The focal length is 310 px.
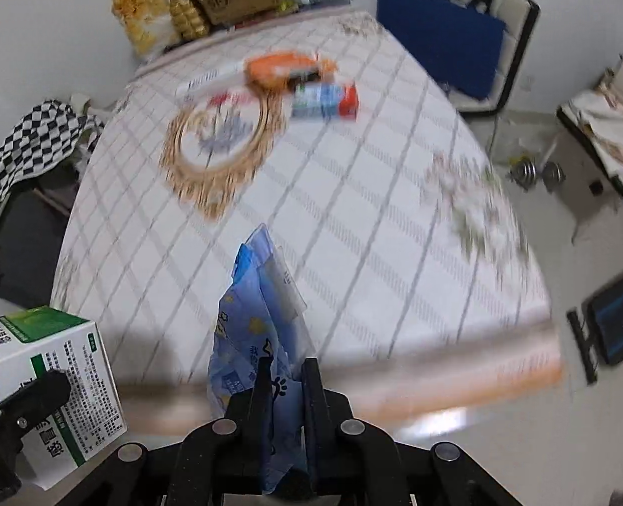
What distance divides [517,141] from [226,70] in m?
1.24

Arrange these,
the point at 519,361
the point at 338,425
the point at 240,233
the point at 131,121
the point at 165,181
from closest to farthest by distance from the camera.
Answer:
the point at 338,425, the point at 519,361, the point at 240,233, the point at 165,181, the point at 131,121

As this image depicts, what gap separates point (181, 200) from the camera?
42.1 centimetres

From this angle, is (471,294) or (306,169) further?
(306,169)

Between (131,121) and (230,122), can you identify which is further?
(131,121)

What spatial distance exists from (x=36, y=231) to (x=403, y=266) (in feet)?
4.11

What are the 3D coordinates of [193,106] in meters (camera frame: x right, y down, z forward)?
(-0.224, -0.298, 0.535)

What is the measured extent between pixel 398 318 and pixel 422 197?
0.490ft

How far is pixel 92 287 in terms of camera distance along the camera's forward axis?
1.275 feet

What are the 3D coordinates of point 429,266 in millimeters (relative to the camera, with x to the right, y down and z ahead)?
(125, 12, 311)

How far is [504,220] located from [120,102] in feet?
3.02

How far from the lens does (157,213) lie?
42.2 centimetres

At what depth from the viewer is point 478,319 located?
27.7 cm

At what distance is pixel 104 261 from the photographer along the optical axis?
0.41m

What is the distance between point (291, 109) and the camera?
469 mm

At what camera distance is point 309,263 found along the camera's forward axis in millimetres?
338

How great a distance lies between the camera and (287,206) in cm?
37.8
